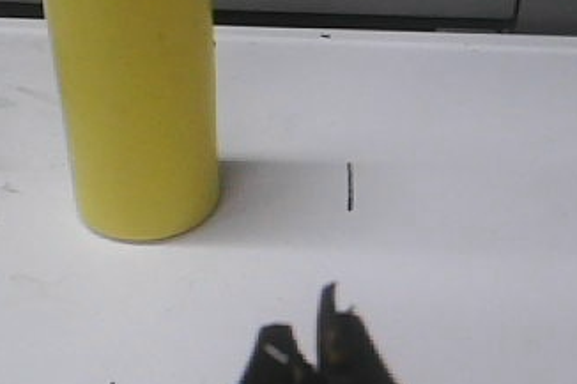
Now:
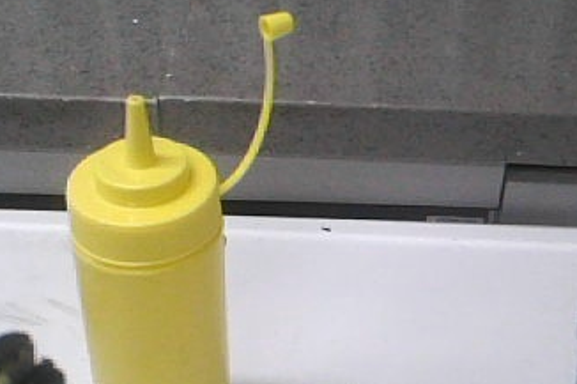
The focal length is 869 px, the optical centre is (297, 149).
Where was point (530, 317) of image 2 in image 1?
[551, 106]
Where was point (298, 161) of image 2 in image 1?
out of view
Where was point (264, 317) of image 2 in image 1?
[257, 104]
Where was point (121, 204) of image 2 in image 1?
out of view
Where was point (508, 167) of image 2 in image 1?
out of view
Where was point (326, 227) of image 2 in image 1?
[325, 34]
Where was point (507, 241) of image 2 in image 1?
[523, 46]
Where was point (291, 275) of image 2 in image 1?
[286, 70]
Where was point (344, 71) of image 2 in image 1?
out of view
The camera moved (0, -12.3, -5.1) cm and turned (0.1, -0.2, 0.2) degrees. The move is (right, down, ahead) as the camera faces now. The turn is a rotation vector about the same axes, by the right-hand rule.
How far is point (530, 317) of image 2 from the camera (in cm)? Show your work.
Match in image 1: (551, 106)
Lens distortion: small
With the camera's turn undone = (551, 106) rotated by (-0.1, 0.2, -0.2) degrees = (554, 107)
Shift in y = 107 - 317 = -210 px
Pixels from centre = 107 - 149 = -42 px
Depth = (focal length * move down - pixels from centre * move ahead) / shift = (869 * (-12.3) - (-42) * (-5.1)) / (-210) = (-10688.7 - 214.2) / (-210) = -10902.9 / (-210) = 51.9 cm
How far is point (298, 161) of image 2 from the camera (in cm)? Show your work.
Match in image 1: out of view, so can't triangulate
Depth by eye: about 57.5 cm
